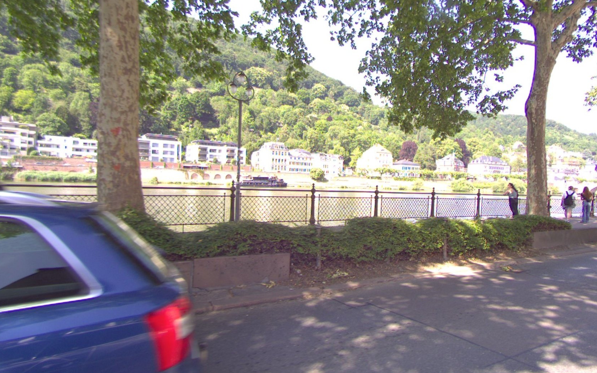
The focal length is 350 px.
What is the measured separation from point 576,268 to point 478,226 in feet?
6.29

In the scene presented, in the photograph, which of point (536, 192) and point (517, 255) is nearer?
point (517, 255)

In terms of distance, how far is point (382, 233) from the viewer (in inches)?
257

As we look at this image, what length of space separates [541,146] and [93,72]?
39.3 ft

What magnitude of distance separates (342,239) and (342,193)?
5.21 m

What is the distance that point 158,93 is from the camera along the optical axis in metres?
9.52

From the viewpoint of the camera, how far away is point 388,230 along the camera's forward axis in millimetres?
6558

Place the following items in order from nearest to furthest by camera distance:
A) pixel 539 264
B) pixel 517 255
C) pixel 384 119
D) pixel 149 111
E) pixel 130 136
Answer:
pixel 130 136, pixel 539 264, pixel 517 255, pixel 149 111, pixel 384 119

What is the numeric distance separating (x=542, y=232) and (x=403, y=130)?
5.51 meters

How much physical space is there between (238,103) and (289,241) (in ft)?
14.5

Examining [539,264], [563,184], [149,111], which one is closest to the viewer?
[539,264]

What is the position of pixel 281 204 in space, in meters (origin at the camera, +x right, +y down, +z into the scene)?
(-0.48, 0.49, 10.08)

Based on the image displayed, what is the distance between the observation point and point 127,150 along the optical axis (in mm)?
5120

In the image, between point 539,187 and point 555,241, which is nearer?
point 555,241

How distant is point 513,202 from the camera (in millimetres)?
15291

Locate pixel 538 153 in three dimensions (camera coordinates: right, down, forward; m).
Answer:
(7.40, -0.98, 10.79)

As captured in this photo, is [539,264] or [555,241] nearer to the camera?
[539,264]

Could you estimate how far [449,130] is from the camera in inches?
648

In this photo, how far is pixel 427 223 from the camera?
7.34 m

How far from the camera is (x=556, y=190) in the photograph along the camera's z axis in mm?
16164

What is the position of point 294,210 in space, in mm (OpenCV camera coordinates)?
(-97, 675, 10201)

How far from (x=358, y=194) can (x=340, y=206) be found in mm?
789

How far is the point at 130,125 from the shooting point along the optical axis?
5.15 m
